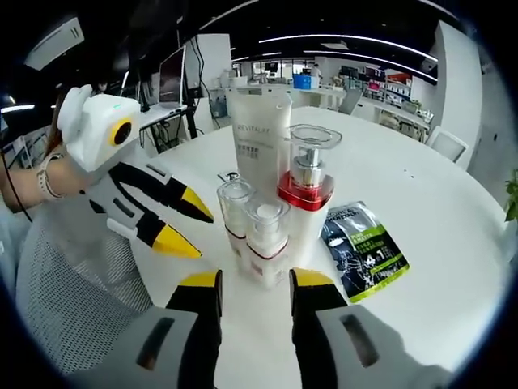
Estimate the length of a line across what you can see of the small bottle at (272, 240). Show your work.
Actual size ~ 3.4 cm
Opposite edges: (246, 240), (288, 241)
Apparent size = sqrt((288 - 246)**2 + (241 - 240)**2) = 42 px
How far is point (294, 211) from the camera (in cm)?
12.1
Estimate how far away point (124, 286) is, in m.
0.17
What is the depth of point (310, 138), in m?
0.10
